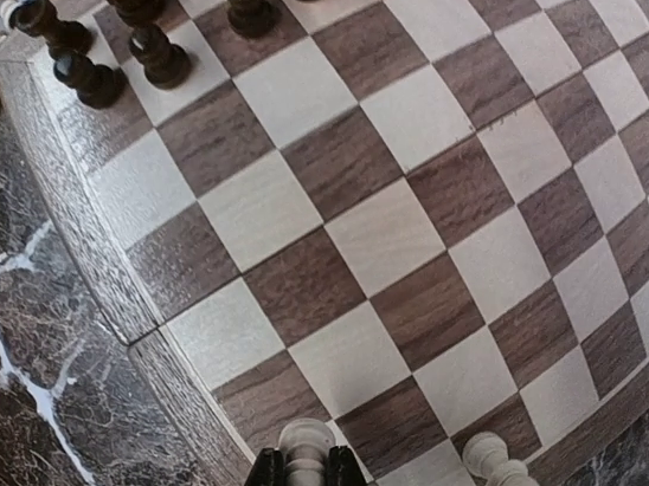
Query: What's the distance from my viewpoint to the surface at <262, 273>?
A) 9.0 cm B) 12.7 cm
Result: B)
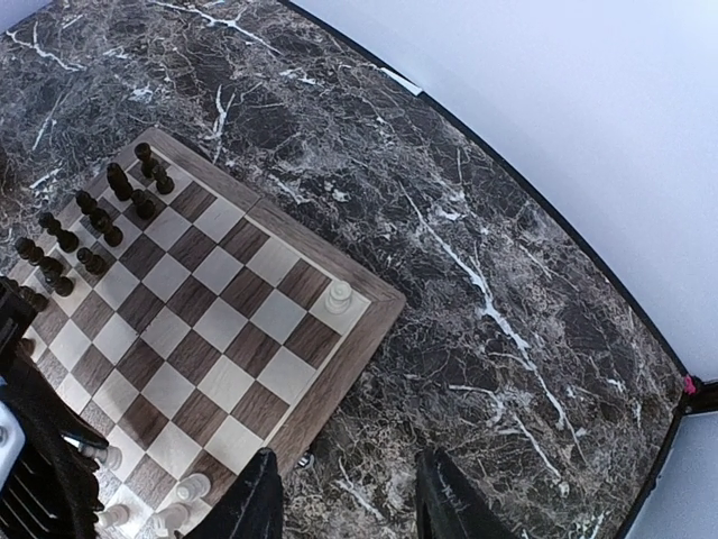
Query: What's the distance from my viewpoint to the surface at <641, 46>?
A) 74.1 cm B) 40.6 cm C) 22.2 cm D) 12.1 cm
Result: C)
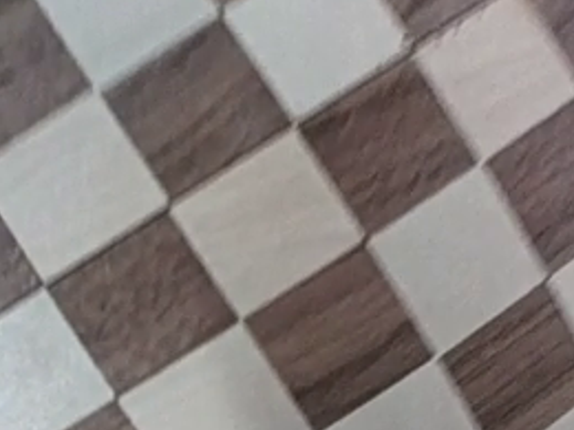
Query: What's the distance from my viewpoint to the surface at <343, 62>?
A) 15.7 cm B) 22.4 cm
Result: A)
